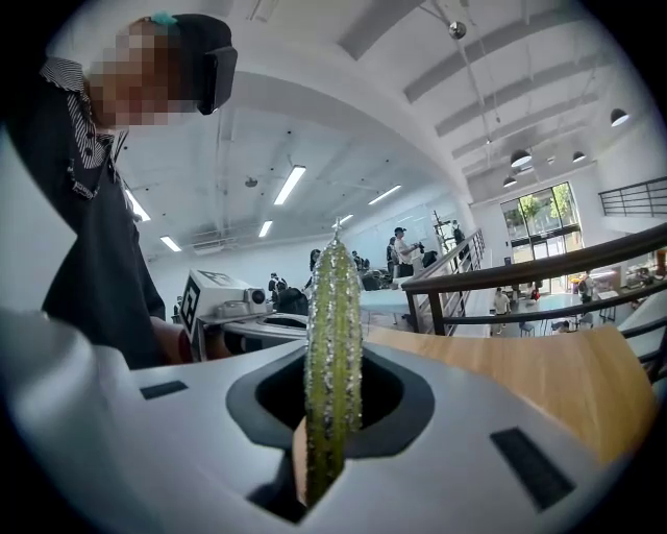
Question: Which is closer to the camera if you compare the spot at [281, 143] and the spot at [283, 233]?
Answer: the spot at [281, 143]

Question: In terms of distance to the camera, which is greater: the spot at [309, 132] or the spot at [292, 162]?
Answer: the spot at [292, 162]

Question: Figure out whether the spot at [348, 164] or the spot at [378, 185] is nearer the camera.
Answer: the spot at [348, 164]

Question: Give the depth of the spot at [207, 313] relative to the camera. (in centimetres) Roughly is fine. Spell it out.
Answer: thirteen centimetres

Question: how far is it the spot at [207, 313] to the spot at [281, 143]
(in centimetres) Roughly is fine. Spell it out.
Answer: three hundred fifteen centimetres

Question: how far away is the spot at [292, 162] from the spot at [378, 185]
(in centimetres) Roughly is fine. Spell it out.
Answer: two hundred ninety-four centimetres

